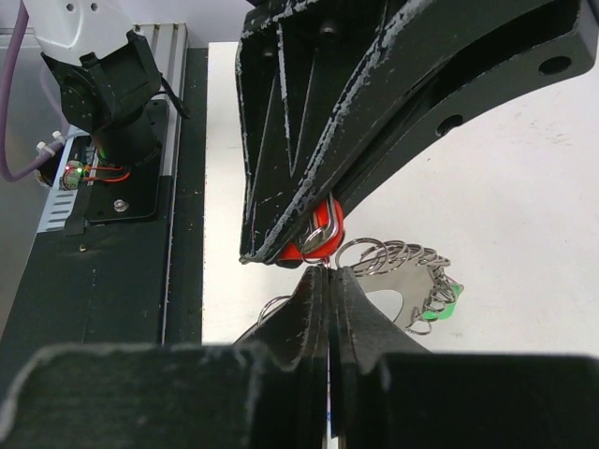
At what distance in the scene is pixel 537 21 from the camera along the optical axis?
91 millimetres

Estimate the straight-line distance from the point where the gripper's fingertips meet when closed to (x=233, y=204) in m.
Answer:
0.316

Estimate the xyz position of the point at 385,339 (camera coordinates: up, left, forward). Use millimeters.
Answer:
(-23, -17, 80)

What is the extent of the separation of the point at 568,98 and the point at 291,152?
2.078ft

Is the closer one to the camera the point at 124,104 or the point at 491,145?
the point at 124,104

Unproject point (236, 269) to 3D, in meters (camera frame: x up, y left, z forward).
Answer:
(-0.044, 0.061, 0.401)

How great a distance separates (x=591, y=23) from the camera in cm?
9.4

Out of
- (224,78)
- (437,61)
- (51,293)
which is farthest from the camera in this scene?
(224,78)

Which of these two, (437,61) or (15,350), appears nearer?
(437,61)

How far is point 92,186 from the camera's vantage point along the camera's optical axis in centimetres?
45.9

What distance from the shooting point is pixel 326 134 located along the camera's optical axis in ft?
0.387

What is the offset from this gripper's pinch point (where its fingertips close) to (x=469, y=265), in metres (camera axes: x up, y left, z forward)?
(-0.023, -0.164, 0.253)

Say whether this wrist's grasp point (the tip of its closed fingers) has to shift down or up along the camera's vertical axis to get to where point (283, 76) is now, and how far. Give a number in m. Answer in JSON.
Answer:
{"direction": "up", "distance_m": 0.067}

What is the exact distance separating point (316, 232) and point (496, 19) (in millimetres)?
79

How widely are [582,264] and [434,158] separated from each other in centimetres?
20.4

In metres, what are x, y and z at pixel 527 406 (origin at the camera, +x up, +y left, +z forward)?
(-0.014, -0.017, 0.028)

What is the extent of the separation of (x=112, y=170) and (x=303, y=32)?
1.297 ft

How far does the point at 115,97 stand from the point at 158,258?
0.513 feet

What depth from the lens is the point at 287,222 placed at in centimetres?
13.5

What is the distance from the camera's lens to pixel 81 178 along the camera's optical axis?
0.468 meters

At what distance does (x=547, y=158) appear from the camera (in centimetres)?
50.0

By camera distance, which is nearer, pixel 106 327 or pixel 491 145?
pixel 106 327

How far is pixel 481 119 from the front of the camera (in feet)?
1.794

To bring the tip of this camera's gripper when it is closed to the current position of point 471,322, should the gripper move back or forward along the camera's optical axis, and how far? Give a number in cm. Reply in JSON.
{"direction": "forward", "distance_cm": 21.6}

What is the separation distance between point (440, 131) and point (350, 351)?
0.271 feet

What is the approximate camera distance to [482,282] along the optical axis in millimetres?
390

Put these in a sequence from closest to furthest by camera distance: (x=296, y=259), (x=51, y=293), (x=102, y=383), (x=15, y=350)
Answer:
(x=102, y=383), (x=296, y=259), (x=15, y=350), (x=51, y=293)
